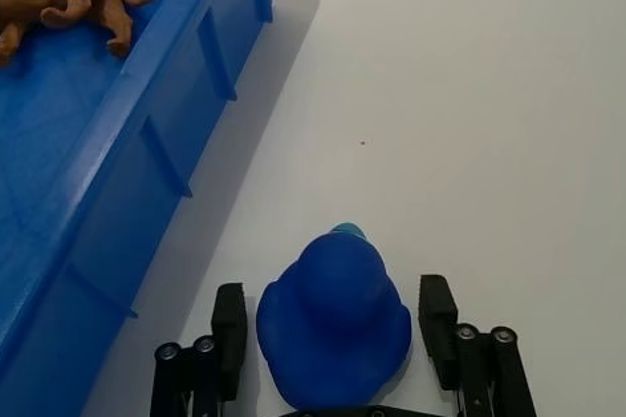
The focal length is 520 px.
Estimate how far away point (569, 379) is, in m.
0.169
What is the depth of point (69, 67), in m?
0.230
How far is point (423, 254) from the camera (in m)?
0.190
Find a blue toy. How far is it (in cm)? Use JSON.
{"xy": [334, 322], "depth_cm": 14.0}
